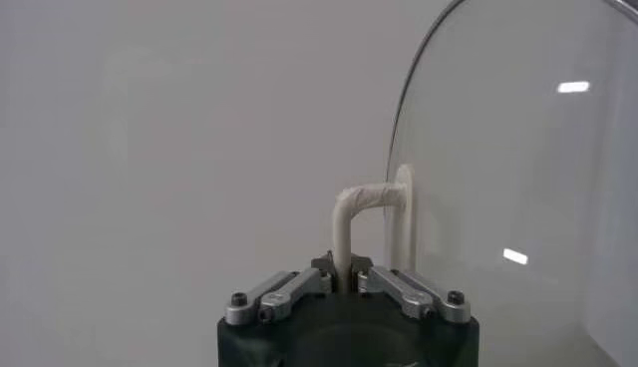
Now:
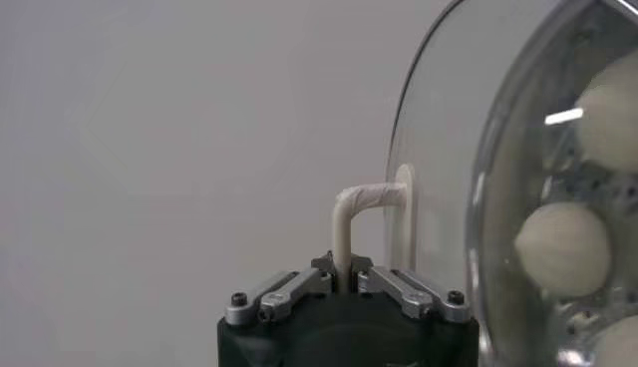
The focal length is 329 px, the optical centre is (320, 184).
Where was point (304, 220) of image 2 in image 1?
out of view
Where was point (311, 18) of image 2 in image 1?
out of view
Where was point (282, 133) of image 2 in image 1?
out of view
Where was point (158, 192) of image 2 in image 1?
out of view
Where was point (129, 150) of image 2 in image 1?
out of view
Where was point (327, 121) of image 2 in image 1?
out of view
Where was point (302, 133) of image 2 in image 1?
out of view
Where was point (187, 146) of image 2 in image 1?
out of view
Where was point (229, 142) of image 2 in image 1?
out of view
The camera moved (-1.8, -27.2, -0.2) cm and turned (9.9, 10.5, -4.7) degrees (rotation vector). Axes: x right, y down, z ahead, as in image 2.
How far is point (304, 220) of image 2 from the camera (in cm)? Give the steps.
In image 1: out of view, so can't triangulate
Depth by eye ≈ 49.3 cm
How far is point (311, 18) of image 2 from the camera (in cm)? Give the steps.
In image 1: out of view, so can't triangulate
Depth by eye ≈ 50.0 cm
